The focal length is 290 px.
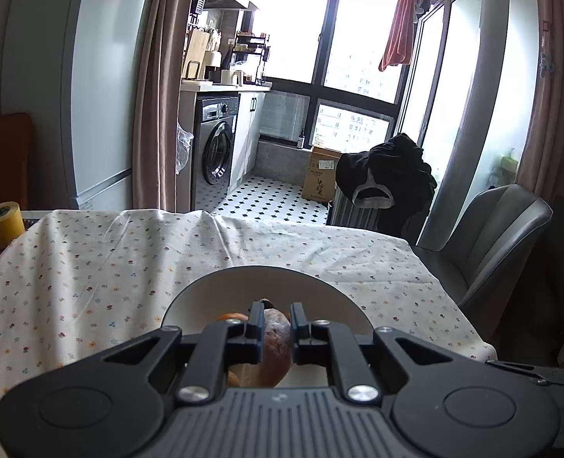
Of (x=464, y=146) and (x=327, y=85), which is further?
(x=327, y=85)

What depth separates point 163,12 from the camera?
83.9 cm

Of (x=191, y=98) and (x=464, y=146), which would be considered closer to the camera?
(x=464, y=146)

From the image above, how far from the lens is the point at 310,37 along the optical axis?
2.351 metres

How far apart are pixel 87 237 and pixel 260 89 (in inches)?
93.24

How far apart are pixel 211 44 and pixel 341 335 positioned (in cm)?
275.4

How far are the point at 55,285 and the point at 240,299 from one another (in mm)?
233

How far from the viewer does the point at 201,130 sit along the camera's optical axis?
157.3 cm

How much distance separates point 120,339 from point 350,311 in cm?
24.9

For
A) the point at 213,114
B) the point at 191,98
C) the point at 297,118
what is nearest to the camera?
the point at 191,98

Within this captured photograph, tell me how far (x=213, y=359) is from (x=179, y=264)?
324mm

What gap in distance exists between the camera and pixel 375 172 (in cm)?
117.6

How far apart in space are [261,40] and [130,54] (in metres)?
1.938

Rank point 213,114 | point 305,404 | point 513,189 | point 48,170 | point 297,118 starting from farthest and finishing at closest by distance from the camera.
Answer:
point 297,118, point 213,114, point 513,189, point 48,170, point 305,404

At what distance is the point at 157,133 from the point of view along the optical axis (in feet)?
3.537

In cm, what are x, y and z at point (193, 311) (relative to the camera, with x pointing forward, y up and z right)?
(27.4, -8.3, -8.9)

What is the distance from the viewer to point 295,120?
109.55 inches

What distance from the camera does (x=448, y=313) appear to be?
1.230 feet

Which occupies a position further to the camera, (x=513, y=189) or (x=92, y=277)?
(x=513, y=189)

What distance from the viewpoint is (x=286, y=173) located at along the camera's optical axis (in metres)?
2.840

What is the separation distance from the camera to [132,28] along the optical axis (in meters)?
0.774

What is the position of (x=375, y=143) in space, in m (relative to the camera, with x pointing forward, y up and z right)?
(2.693, 0.863, 0.927)

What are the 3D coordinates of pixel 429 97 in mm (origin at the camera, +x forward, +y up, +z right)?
(1619, 896, 989)
